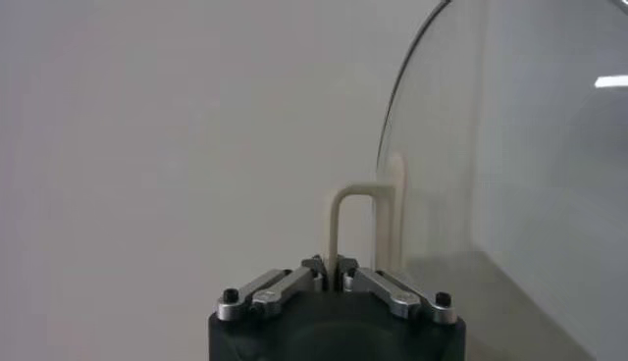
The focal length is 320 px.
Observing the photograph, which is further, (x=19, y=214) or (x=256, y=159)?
(x=19, y=214)

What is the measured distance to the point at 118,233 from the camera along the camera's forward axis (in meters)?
0.532

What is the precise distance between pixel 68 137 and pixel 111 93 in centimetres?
10.6

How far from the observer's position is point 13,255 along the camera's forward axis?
0.549 meters

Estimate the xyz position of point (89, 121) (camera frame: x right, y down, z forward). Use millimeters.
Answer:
(-365, -98, 517)

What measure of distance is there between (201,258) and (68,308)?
261 millimetres

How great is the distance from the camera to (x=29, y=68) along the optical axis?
0.520m

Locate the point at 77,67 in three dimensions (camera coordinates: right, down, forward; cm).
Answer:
(-38.2, -18.4, 51.2)

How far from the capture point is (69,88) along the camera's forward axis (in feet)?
1.693

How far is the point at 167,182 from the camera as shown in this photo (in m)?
0.516

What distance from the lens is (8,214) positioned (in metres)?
0.542

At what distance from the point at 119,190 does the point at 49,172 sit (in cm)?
12.6

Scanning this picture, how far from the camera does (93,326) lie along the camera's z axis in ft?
1.805

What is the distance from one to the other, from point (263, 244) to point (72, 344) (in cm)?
38.9

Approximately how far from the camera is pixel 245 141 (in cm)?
49.9

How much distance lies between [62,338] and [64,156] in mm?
317

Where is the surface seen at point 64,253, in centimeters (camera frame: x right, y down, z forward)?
(-42.7, 12.1, 54.2)

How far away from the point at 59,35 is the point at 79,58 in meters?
0.049

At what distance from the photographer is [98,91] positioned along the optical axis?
0.512 m

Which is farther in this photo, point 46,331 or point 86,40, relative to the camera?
point 46,331
